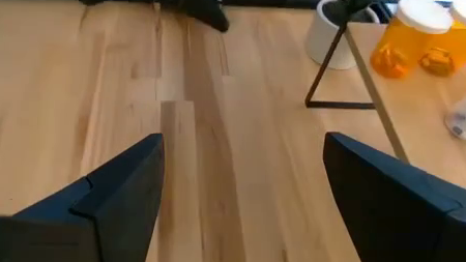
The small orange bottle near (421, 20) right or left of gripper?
right
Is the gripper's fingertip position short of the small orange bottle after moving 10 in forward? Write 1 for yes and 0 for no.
0
